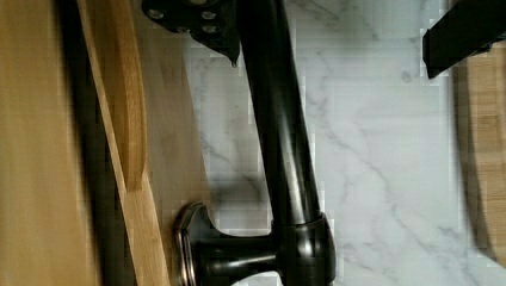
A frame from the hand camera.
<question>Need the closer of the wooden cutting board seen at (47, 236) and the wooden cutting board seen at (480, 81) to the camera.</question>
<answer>The wooden cutting board seen at (47, 236).</answer>
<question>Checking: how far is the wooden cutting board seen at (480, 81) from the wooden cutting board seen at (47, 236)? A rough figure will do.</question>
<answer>Around 233 millimeters.</answer>
